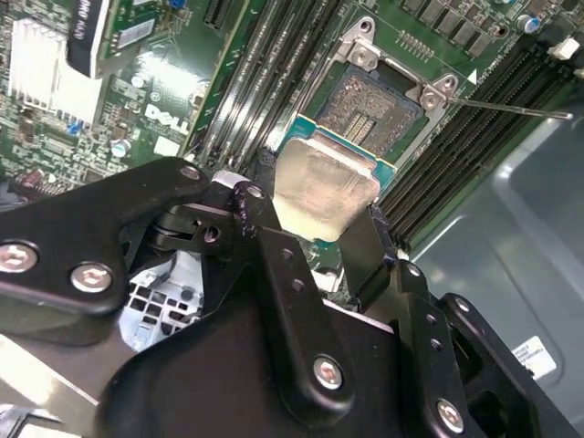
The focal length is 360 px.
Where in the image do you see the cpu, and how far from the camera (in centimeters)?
(320, 182), 14.3 centimeters

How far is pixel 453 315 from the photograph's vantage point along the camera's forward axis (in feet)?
0.352

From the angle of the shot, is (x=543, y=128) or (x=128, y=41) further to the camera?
(x=543, y=128)

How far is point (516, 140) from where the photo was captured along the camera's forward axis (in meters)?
0.216

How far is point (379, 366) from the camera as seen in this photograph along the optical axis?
0.258ft

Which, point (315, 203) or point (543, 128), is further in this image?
point (543, 128)

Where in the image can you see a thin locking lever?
[512, 109]

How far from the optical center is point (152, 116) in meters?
0.211

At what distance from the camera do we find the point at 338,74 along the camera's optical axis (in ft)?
0.636

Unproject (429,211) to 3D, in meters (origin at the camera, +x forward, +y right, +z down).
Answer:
(0.243, 0.093, -0.004)

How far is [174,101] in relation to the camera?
0.674 feet

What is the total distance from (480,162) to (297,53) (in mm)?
128

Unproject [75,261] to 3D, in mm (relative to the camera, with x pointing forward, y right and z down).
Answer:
(62, -37, 8)

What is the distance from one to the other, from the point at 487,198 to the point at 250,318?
0.667 ft

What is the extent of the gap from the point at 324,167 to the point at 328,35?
0.282 ft

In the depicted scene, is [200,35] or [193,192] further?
[200,35]

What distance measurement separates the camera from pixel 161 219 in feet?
0.318

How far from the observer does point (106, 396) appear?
52 millimetres

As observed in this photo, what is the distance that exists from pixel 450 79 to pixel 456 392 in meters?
0.173
